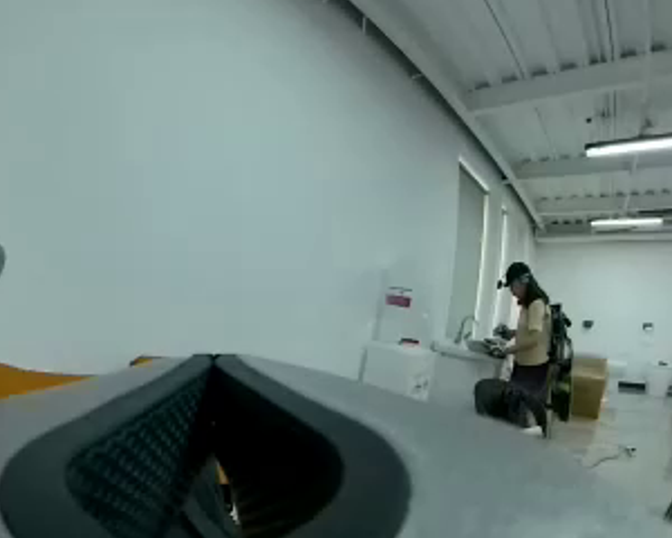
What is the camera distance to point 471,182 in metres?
3.325

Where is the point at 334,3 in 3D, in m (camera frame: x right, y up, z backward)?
(0.093, 1.486, -1.608)

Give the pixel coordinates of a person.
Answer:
[532, 317]

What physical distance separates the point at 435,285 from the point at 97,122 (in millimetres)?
2411

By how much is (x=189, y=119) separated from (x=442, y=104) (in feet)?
7.576

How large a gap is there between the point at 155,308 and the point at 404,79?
7.028ft

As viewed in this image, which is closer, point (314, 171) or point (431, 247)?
point (314, 171)

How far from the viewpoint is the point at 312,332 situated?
162.6 centimetres

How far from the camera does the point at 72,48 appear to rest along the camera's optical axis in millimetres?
673

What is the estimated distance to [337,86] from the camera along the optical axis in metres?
1.639

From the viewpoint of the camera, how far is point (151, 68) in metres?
0.889

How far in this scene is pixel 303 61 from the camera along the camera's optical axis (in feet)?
4.734

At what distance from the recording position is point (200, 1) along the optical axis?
38.93 inches

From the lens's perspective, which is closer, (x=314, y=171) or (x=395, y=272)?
(x=314, y=171)

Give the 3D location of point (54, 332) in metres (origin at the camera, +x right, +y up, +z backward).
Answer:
(-0.790, -0.234, -0.778)

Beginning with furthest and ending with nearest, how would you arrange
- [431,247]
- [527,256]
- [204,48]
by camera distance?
[527,256], [431,247], [204,48]

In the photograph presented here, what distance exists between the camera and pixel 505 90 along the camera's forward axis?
2477 millimetres

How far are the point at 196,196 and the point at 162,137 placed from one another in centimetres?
24.0
